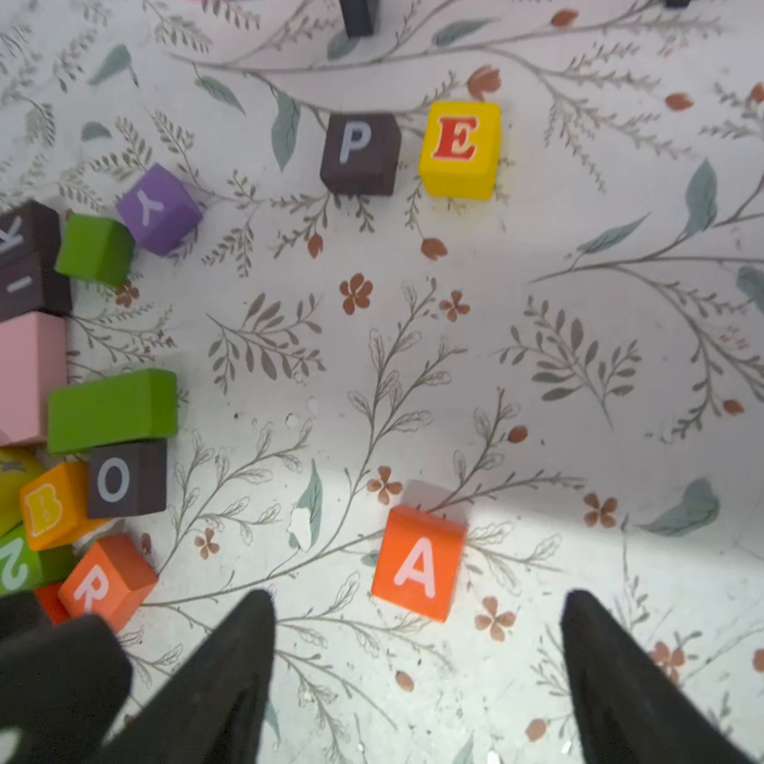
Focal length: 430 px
Operator: width of the green block located at 116,409 less than 6 cm? (yes/no)
Robot: Yes.
Operator: camera frame: the location of the pink bar located at 27,338 relative to the green block located at 116,409, as left/right, up/down, forward/back distances? [cm] A rough figure will do.
Robot: 6 cm left, then 3 cm up, then 2 cm forward.
